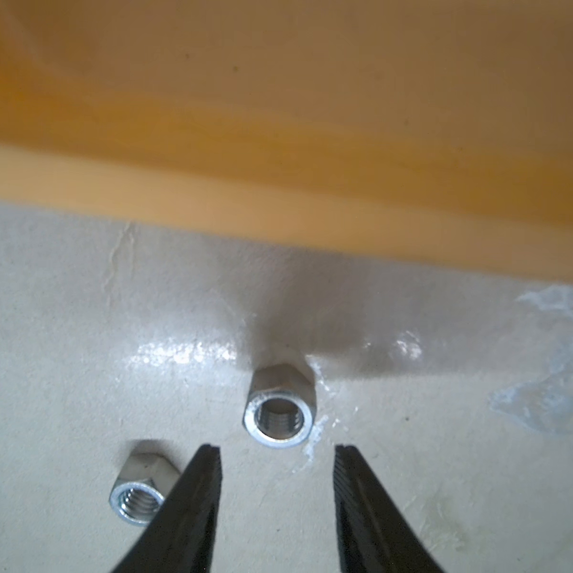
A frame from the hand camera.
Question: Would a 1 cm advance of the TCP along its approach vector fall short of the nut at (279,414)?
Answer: yes

